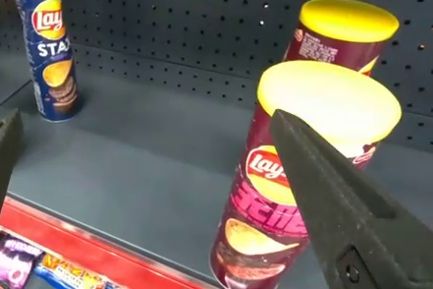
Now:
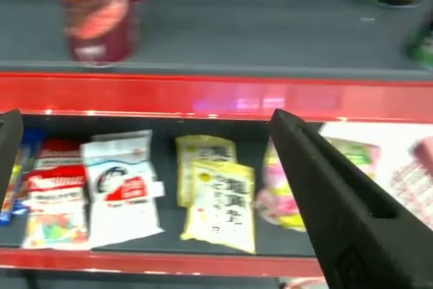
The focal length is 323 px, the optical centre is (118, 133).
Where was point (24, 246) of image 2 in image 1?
out of view
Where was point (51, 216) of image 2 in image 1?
out of view
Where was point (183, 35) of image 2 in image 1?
hidden
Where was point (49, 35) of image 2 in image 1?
[190, 217]
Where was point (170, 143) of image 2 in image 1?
hidden
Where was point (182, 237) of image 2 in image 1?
out of view
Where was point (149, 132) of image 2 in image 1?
hidden
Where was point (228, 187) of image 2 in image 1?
out of view
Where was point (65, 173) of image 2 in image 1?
hidden
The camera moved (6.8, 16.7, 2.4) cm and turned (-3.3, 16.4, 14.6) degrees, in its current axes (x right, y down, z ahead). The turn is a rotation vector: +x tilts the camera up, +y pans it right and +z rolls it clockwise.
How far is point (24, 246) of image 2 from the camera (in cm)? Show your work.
Same point in image 1: out of view, so can't triangulate
Depth ~ 60.8 cm
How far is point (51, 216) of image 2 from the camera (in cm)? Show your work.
Same point in image 1: out of view, so can't triangulate
Depth ~ 62.5 cm
